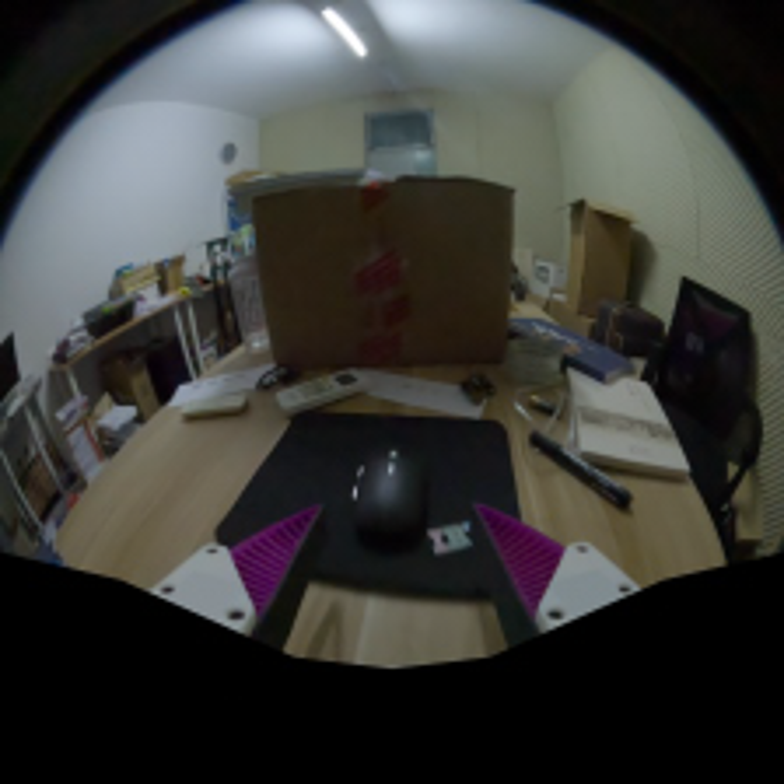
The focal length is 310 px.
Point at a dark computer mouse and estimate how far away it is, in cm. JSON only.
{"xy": [390, 491], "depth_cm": 22.7}
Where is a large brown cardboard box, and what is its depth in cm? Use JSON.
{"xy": [411, 271], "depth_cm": 44.2}
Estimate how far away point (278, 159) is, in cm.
313.6
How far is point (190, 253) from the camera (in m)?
2.363
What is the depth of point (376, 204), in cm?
39.1
